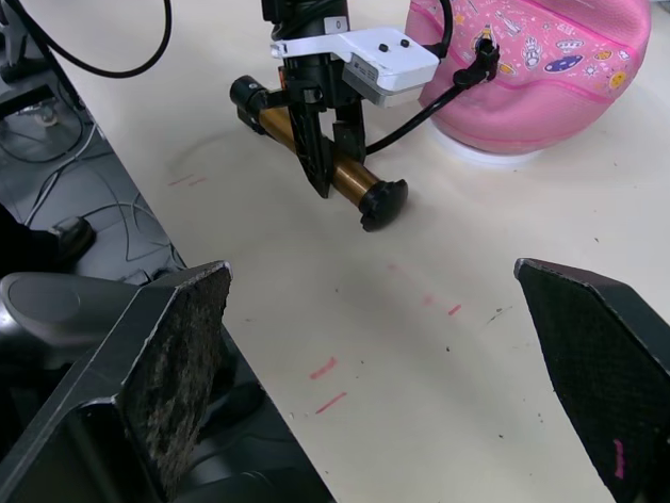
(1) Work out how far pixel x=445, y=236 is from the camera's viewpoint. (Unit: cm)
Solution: Pixel x=445, y=236 sits about 31.8cm away.
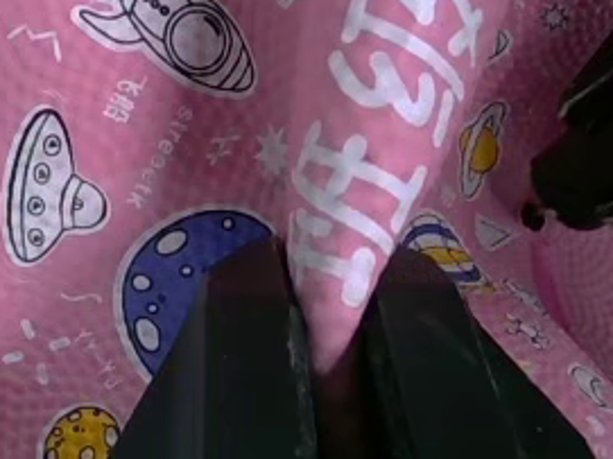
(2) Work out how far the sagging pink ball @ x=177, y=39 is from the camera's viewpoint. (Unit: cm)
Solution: The sagging pink ball @ x=177, y=39 sits about 11.9cm away.
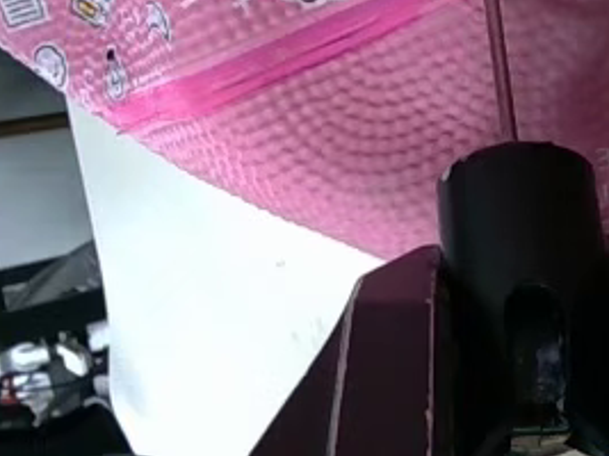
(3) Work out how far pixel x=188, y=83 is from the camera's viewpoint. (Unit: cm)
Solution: Pixel x=188, y=83 sits about 13.1cm away.
